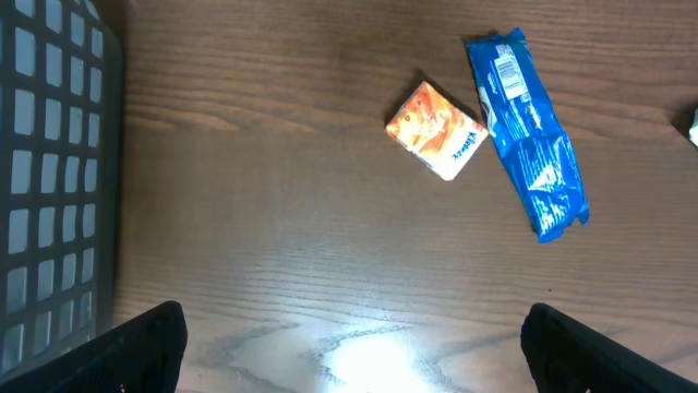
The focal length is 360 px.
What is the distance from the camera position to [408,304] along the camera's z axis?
0.337 metres

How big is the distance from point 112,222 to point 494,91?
36.6cm

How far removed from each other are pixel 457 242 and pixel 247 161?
0.214 metres

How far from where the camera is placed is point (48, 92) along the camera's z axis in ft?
0.764

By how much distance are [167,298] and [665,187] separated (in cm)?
48.7

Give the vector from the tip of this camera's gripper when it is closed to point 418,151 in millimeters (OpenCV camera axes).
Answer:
(58, -74, 211)

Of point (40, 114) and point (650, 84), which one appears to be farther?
point (650, 84)

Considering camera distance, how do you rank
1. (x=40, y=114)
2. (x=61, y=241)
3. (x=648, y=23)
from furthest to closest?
(x=648, y=23), (x=61, y=241), (x=40, y=114)

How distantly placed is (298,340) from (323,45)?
28.1cm

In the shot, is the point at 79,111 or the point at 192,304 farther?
the point at 192,304

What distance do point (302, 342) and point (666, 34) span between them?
1.469 feet

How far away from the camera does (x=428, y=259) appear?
336 millimetres

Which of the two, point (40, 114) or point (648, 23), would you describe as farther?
point (648, 23)

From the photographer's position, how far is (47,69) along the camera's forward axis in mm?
231

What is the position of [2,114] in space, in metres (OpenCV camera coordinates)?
(-0.199, -0.048, 0.200)

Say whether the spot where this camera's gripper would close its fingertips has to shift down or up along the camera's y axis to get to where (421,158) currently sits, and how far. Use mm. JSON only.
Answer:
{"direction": "up", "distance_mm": 67}

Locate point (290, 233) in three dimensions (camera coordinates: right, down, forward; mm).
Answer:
(-58, 34, 337)

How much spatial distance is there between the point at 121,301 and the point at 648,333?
0.506 metres

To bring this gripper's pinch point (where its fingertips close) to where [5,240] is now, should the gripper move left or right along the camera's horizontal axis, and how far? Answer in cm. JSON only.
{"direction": "left", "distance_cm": 20.4}

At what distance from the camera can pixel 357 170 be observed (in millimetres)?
335

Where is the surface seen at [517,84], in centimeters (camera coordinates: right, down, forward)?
(13.8, -9.4, 29.3)

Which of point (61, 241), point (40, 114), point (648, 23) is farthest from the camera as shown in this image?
point (648, 23)

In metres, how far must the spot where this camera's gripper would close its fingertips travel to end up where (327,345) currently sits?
0.268

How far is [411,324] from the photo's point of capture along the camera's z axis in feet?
1.108

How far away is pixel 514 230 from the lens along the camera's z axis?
1.093 ft

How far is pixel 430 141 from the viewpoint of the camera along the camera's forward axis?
0.993 ft

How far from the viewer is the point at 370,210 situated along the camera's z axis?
0.335m
